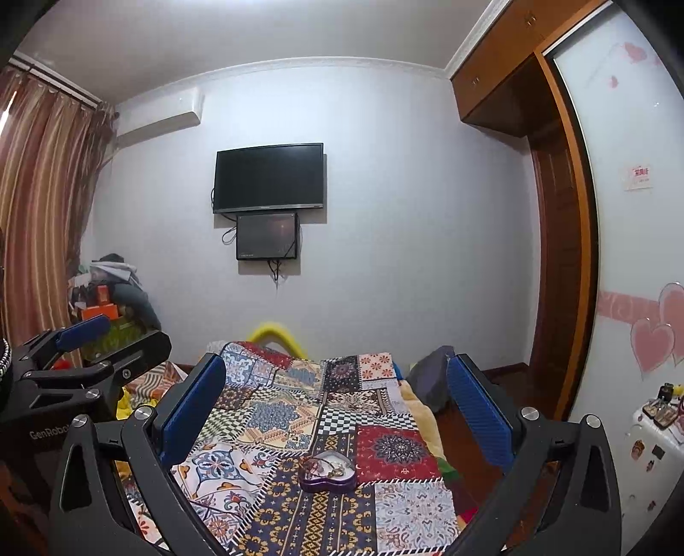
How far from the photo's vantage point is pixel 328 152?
1621 mm

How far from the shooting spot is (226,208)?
5.153 ft

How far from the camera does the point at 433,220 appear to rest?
167.8cm

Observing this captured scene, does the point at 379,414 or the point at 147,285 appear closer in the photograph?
the point at 379,414

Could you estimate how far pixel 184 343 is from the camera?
5.614ft

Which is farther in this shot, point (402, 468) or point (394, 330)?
point (394, 330)

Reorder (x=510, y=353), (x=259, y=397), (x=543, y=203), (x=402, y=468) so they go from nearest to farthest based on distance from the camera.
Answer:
(x=402, y=468) < (x=259, y=397) < (x=543, y=203) < (x=510, y=353)

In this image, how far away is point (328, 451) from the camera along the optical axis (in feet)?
1.42

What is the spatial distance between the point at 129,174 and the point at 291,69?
1.57m

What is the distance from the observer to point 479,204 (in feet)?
5.50

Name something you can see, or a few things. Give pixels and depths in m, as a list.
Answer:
- television [269,177]: 1.563 m
- bed [393,500]: 0.298 m

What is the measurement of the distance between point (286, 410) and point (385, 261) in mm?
1266

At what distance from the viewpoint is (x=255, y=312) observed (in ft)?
5.59

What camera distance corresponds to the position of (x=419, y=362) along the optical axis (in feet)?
5.62

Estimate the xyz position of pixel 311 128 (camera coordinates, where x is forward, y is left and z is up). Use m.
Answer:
(1.601, 0.150, 1.064)

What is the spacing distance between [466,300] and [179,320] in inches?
82.41

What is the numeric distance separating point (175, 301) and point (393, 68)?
8.098 feet

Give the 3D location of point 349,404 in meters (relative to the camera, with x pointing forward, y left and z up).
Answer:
(0.796, -0.052, -0.396)
